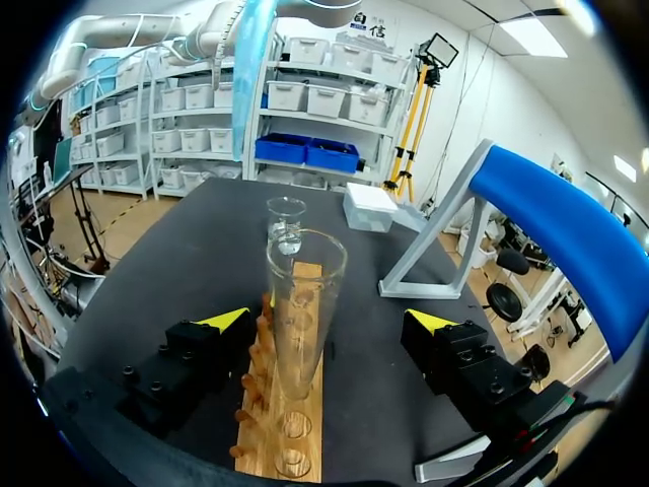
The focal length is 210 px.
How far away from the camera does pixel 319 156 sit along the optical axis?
159.5 centimetres

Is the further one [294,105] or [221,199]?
[294,105]

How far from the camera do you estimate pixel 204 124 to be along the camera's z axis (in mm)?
1793

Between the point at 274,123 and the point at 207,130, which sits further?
the point at 274,123

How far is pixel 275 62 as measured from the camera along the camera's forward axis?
1.20 m

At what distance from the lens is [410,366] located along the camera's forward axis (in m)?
0.22

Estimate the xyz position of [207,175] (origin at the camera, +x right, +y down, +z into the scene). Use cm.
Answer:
(-112.4, -57.6, 169.6)

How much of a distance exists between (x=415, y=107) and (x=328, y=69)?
0.71 m

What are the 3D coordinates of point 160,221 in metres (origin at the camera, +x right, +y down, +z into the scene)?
(-0.375, -0.035, 0.369)

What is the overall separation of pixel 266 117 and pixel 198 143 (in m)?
0.70

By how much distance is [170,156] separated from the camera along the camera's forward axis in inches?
61.25

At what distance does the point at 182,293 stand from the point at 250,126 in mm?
1646

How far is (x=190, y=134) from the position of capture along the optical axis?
147.9cm

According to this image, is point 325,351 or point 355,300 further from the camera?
point 355,300

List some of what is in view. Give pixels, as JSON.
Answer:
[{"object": "upright test tube", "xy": [302, 304]}]

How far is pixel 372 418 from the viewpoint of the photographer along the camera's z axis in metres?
0.16

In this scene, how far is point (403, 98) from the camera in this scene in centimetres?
136.7

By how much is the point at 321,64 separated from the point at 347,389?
1.85 m
